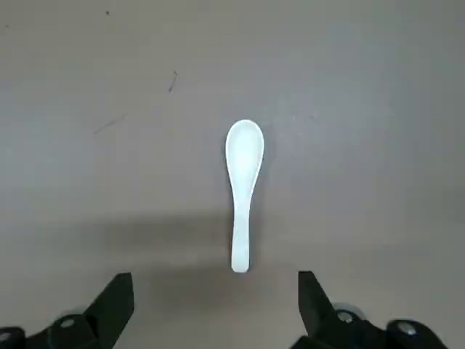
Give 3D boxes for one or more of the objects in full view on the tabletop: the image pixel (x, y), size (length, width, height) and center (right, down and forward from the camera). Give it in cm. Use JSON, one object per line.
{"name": "white spoon", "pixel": [244, 145], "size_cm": [14.2, 3.4, 1.8], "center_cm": [1.1, 2.2, 26.8]}

